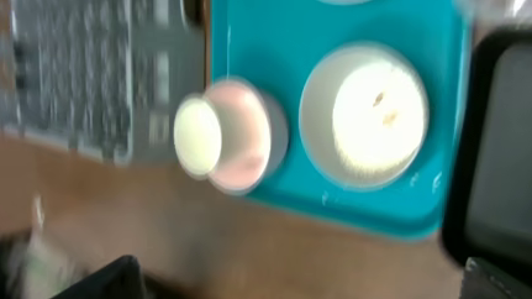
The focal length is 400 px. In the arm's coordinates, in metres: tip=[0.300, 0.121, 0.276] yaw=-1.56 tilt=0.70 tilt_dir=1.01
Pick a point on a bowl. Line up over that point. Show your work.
Bowl: pixel (362, 110)
Where the gripper would land: (501, 156)
Gap right in the picture ≈ -0.121 m
Gap up in the picture ≈ 0.034 m
Picture right, in the arm's axes = (cos(yaw), sin(yaw)) = (cos(-1.56), sin(-1.56)) = (0.011, -1.000)
Picture up, in the arm's axes = (-sin(yaw), cos(yaw)) = (1.000, 0.011)
Move = gap right * picture right + gap up * picture up = -0.121 * (0.011, -1.000) + 0.034 * (1.000, 0.011) = (0.033, 0.121) m
Goal = tip + move = (0.300, 0.121) + (0.033, 0.121) = (0.333, 0.242) m
Length of the move = sqrt(0.033^2 + 0.121^2) = 0.125 m
Lined up before moving (within 0.02 m)? 0.125 >= 0.02, so no
